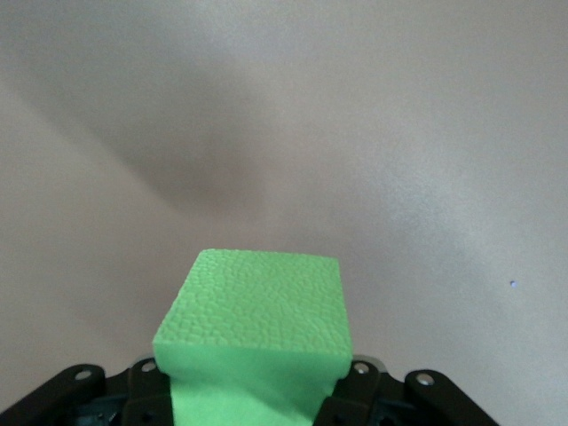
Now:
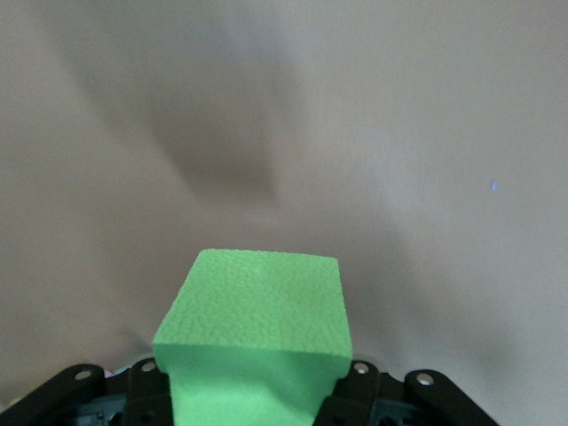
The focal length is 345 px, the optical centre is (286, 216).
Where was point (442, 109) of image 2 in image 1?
[446, 243]
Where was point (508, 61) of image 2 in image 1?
[491, 196]
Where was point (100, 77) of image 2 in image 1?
[166, 290]
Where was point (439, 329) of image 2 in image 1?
[500, 399]
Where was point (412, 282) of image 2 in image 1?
[462, 369]
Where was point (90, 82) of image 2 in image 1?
[159, 294]
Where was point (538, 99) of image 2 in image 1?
[527, 215]
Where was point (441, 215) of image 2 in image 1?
[471, 315]
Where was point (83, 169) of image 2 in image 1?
hidden
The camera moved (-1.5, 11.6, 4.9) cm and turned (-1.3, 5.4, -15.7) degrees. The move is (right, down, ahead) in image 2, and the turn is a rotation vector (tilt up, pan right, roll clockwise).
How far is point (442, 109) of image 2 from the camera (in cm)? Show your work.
Same point in image 1: (446, 243)
Lens distortion: small
Without the rotation = (446, 243) rotated by (1.3, -5.4, 15.7) degrees = (397, 271)
Disparity in y = 271 − 109 = 162 px
Pixels from centre = 271 − 216 = 55 px
Depth = (focal length × move down − pixels from centre × move ahead) / disparity = (345 × 11.6 − 55 × 4.9) / 162 = (4002 − 269.5) / 162 = 3732.5 / 162 = 23.0 cm
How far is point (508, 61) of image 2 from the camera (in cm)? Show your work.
Same point in image 1: (491, 196)
Lens distortion: small
Without the rotation = (491, 196) rotated by (1.3, -5.4, 15.7) degrees = (448, 239)
Disparity in y = 239 − 61 = 178 px
Pixels from centre = 239 − 216 = 23 px
Depth = (focal length × move down − pixels from centre × move ahead) / disparity = (345 × 11.6 − 23 × 4.9) / 178 = (4002 − 112.7) / 178 = 3889.3 / 178 = 21.9 cm
